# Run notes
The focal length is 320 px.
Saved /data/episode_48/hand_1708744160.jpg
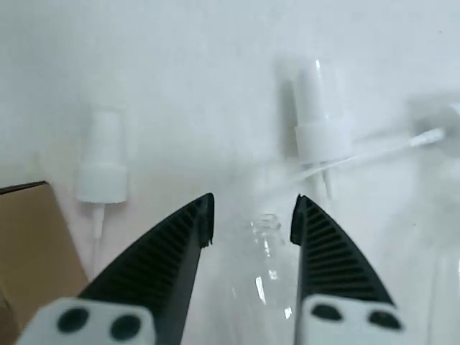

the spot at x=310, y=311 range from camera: 3 in.
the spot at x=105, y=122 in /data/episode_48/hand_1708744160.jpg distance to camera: 7 in.
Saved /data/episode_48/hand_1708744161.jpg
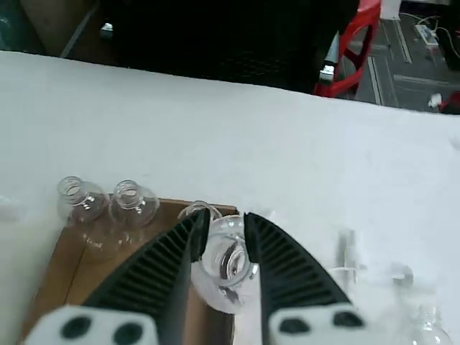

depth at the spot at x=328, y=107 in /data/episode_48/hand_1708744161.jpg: 19 in.
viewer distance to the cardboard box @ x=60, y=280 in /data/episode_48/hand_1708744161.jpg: 12 in.
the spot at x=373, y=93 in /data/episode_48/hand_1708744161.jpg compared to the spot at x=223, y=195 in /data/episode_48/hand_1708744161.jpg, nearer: The spot at x=223, y=195 in /data/episode_48/hand_1708744161.jpg.
